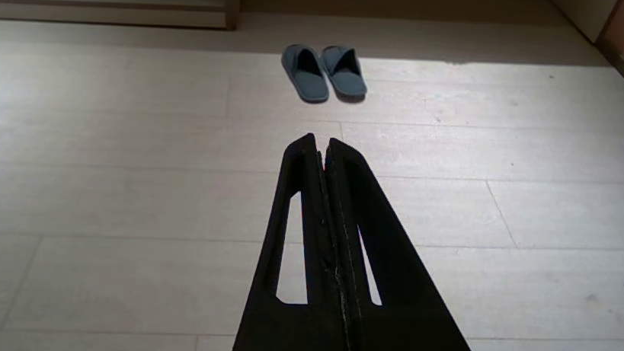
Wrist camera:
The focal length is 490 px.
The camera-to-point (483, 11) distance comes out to 5.9 feet.
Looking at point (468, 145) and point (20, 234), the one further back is point (468, 145).
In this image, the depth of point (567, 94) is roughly 4.7 feet.
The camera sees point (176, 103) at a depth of 4.0 feet.
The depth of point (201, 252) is 3.0 feet.
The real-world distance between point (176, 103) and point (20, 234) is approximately 1.6 feet.
